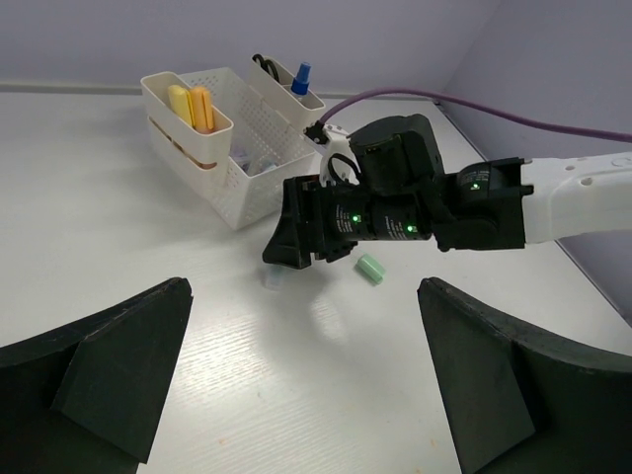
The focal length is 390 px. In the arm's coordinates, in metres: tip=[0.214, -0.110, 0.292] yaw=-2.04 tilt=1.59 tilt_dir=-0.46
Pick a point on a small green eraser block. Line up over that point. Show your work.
Small green eraser block: at (367, 264)
Spot straight below the gripper: (214, 448)
Error right in the image ≈ 0.169 m
Error up in the image ≈ 0.240 m
Image right, in the arm's axes = (cos(yaw), sin(yaw)) = (cos(-2.04), sin(-2.04)) = (-0.452, -0.892)
Image up, in the arm's axes = (-sin(yaw), cos(yaw)) = (0.892, -0.452)
Move = error right · image right + error up · image up = 0.169 · (-0.452, -0.892) + 0.240 · (0.892, -0.452) = (0.138, -0.259) m
New position = tip + move = (0.214, -0.110) + (0.138, -0.259) = (0.352, -0.369) m
Length of the move = √(0.138² + (-0.259)²) = 0.293 m
Lined up already (within 0.02 m)? 0.293 ≥ 0.02, so no
